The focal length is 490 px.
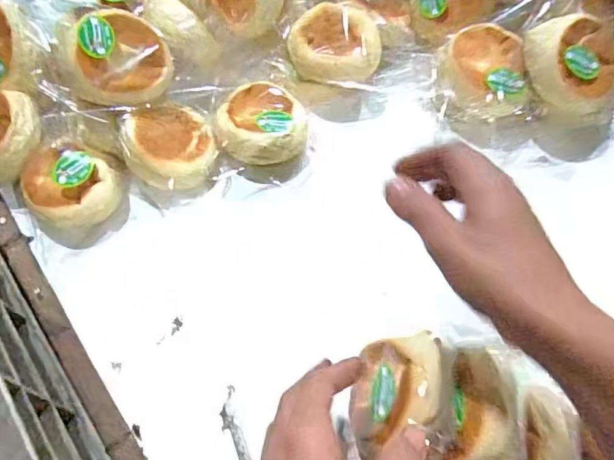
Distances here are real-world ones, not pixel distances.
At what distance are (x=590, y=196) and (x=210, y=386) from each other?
0.410 meters

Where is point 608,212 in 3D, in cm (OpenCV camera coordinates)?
(29.8, -1.7, 49.5)

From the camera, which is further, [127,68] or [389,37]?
[389,37]

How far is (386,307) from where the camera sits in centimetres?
42.5

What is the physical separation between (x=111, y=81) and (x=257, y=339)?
10.38 inches

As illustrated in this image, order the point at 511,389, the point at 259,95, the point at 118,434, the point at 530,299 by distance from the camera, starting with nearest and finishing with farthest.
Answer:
the point at 530,299 → the point at 511,389 → the point at 118,434 → the point at 259,95

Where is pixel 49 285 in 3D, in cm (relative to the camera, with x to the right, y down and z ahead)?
(-22.9, 4.9, 42.7)

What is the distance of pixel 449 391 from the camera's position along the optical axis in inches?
12.70

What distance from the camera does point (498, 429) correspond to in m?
0.301

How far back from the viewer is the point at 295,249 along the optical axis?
0.461 meters

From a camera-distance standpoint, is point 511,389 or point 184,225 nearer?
point 511,389

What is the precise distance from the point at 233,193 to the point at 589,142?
358 mm

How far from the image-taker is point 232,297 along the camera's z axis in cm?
43.3

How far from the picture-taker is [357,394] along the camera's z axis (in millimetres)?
367

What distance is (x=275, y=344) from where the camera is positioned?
0.413m

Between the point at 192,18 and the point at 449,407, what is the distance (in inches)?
16.38

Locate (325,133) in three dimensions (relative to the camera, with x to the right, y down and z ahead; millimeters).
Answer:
(19, -104, 523)

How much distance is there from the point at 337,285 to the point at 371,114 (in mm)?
210

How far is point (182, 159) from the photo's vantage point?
46.1 centimetres

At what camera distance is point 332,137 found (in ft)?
1.711

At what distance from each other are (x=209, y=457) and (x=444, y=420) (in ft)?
0.586

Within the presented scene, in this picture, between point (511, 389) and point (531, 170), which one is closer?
point (511, 389)

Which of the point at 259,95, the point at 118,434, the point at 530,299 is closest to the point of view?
the point at 530,299
